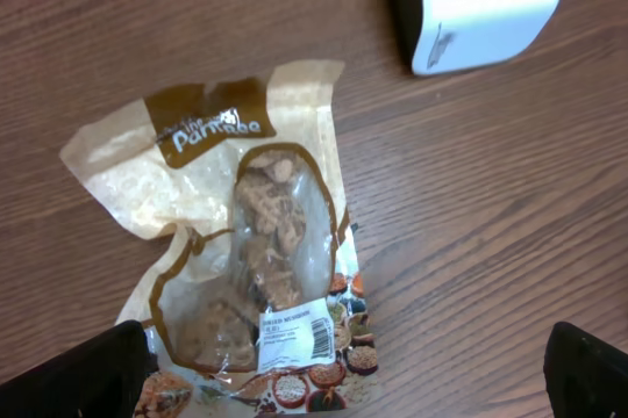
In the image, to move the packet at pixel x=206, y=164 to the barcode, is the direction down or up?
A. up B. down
B
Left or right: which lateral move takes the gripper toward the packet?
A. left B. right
A
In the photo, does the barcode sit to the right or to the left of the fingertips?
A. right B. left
B
